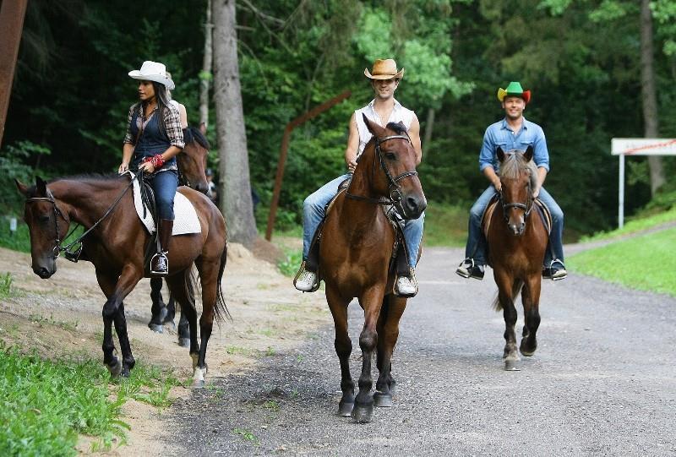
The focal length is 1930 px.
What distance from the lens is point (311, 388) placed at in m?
17.5

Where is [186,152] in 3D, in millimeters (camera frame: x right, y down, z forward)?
(-1800, -903, 22874)

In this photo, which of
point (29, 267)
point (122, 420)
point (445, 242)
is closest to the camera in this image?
point (122, 420)

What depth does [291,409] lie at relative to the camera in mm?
15620

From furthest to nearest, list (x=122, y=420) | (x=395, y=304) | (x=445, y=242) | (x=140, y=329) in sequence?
(x=445, y=242), (x=140, y=329), (x=395, y=304), (x=122, y=420)

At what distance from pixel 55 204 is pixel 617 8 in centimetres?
6191

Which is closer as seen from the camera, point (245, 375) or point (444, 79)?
point (245, 375)

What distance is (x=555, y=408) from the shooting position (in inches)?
611

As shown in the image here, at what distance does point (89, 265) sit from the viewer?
35.5m

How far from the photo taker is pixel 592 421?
1454 cm

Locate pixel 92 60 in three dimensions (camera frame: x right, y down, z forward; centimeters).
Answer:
(-753, -516, 5914)

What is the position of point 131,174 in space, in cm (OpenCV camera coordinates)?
(-195, -51, 1819)

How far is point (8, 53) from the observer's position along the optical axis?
1631 centimetres

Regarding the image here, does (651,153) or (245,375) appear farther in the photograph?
(651,153)

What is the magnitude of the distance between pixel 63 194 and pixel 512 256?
6165 millimetres

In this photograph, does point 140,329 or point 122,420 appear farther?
point 140,329

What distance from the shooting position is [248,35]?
6254cm

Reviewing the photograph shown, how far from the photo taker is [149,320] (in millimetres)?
24559

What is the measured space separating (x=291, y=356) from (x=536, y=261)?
290 centimetres

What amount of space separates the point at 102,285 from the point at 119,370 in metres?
1.38

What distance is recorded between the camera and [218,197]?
46.1 metres

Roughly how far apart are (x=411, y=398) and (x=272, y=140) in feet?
145

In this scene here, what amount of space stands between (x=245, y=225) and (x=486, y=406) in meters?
27.4
